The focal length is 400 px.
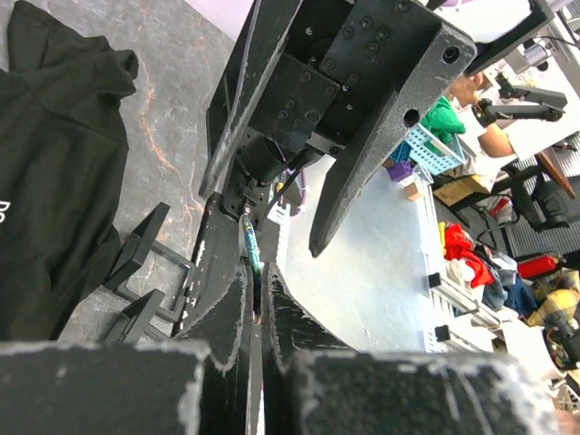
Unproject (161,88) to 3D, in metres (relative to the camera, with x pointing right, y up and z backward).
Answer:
(-0.175, 0.175, -0.526)

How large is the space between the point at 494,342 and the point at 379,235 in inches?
16.75

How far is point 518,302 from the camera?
132.9cm

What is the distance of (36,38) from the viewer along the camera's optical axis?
40.5 cm

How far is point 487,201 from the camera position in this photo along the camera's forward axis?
165.29 inches

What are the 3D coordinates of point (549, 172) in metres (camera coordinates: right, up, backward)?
(1.931, 0.336, -3.072)

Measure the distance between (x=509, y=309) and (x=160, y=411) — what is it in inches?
57.98

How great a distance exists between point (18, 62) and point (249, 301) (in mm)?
429

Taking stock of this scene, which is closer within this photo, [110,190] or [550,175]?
[110,190]

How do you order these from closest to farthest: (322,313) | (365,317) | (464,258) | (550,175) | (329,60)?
(329,60) < (322,313) < (365,317) < (464,258) < (550,175)

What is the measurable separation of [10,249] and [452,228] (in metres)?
1.247

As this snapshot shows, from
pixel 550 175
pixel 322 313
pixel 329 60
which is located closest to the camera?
pixel 329 60

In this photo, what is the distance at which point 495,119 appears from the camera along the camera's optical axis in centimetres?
134.3

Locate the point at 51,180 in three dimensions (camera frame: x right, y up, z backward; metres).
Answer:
(-0.223, 0.034, -0.355)

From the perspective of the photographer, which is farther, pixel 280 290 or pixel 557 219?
pixel 557 219

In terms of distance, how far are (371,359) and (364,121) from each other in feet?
0.669

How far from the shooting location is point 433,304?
802 millimetres

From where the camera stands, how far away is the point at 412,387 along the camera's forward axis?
3.2 centimetres

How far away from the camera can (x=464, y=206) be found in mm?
3664

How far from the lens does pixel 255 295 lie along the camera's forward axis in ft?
0.368

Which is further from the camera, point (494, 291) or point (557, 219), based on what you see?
point (557, 219)

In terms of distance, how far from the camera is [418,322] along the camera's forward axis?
73.1cm

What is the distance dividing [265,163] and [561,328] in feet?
2.550
